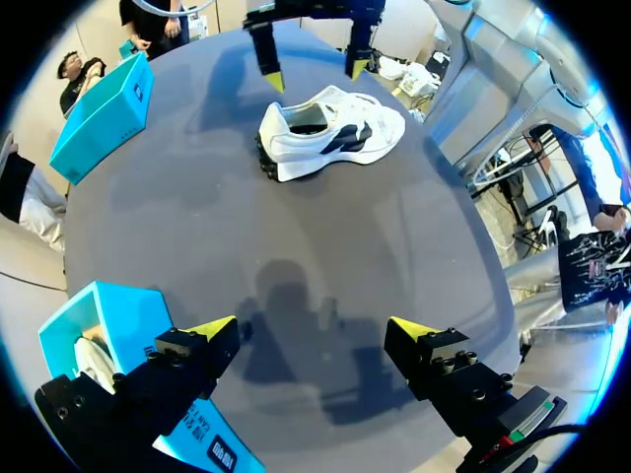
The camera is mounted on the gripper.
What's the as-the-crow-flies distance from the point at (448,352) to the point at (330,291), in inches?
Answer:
9.1 inches.
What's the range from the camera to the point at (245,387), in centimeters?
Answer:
23.7 centimeters.
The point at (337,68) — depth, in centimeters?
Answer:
45.3 centimeters.
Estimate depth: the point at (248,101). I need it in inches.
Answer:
14.7 inches.
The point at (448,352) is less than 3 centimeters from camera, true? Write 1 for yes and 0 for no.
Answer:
0
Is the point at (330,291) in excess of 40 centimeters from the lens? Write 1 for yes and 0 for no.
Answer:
0
